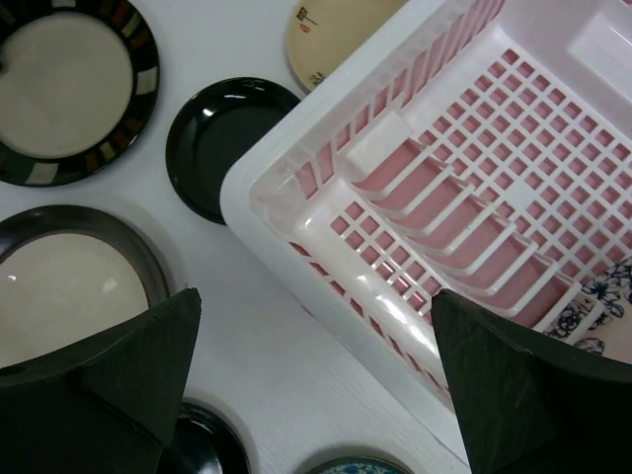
Name the object, the black-rimmed plate at <80, 73> or the glossy black plate at <218, 125>, that is farther from the gripper's fingertips. The black-rimmed plate
In which horizontal direction must the dish rack at <433, 201> be translated to be centred in the frame? Left
Does forward motion of 61 cm put the gripper's fingertips on the near side of the point level with the tan plate at <328, 30>? Nope
Is the tan plate at <328, 30> on the right-hand or left-hand side of the black-rimmed plate at <80, 73> in this picture? Right
